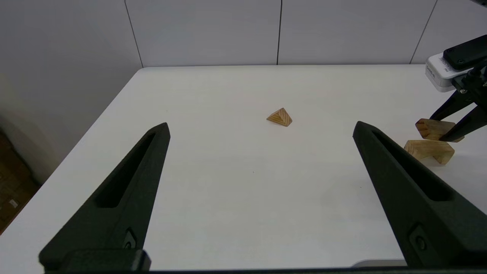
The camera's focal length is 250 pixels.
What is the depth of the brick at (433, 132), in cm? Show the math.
Real size ≈ 3.0 cm
Edges: (433, 140), (435, 120)
Size in the image = √((435 - 433)² + (140 - 120)²) = 20 px
Depth = focal length × real size / size in the image = 250 × 3.0 / 20 = 37.5 cm
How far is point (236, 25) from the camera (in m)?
0.647
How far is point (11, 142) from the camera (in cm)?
93.6
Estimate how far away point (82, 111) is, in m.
0.830
